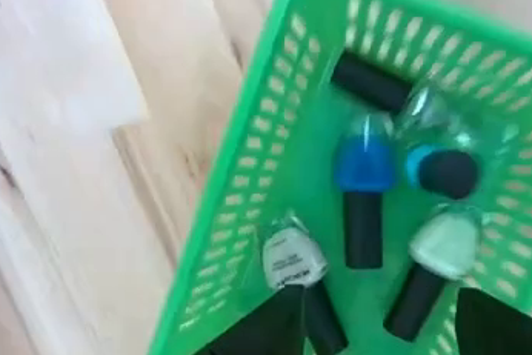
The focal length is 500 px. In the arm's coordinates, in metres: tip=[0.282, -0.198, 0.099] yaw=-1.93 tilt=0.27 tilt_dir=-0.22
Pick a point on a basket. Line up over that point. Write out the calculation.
Basket: at (377, 300)
Going straight down, the gripper lands at: (368, 245)
Offset right in the picture ≈ 0.005 m
Offset up in the picture ≈ -0.027 m
Picture right, in the arm's axes = (cos(yaw), sin(yaw)) = (cos(-1.93), sin(-1.93)) = (-0.352, -0.936)
Picture up, in the arm's axes = (-sin(yaw), cos(yaw)) = (0.936, -0.352)
Move = offset right × picture right + offset up × picture up = 0.005 × (-0.352, -0.936) + (-0.027) × (0.936, -0.352) = (-0.027, 0.005) m
New position = tip + move = (0.282, -0.198) + (-0.027, 0.005) = (0.255, -0.193) m
Length of the move = √((-0.027)² + 0.005²) = 0.027 m
Lined up before moving (within 0.02 m)? 0.027 ≥ 0.02, so no
